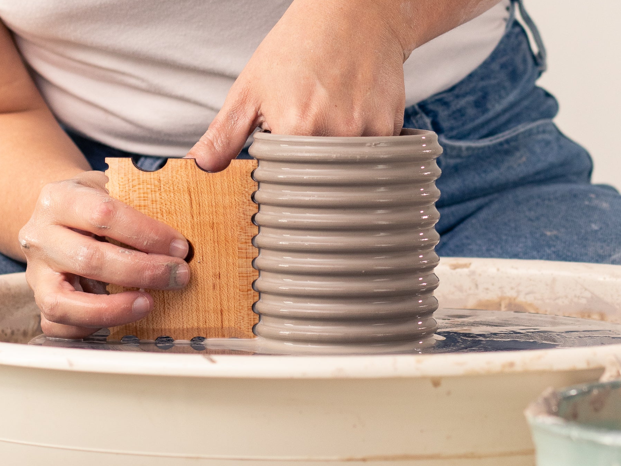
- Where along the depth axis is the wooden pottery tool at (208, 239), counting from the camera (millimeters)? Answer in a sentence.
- In this image, the depth of the wooden pottery tool at (208, 239) is roughly 620 mm.
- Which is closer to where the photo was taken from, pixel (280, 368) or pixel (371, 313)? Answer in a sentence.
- Between pixel (371, 313) and pixel (280, 368), the nearer to the camera turns out to be pixel (280, 368).
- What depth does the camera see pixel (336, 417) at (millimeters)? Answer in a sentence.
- From where the picture was taken, pixel (336, 417) is about 501 mm away.
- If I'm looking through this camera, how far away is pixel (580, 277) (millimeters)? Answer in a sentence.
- Pixel (580, 277) is at a depth of 744 mm.
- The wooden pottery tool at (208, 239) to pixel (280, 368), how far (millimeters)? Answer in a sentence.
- The direct distance between the wooden pottery tool at (208, 239) and pixel (280, 368) works out to 146 mm.
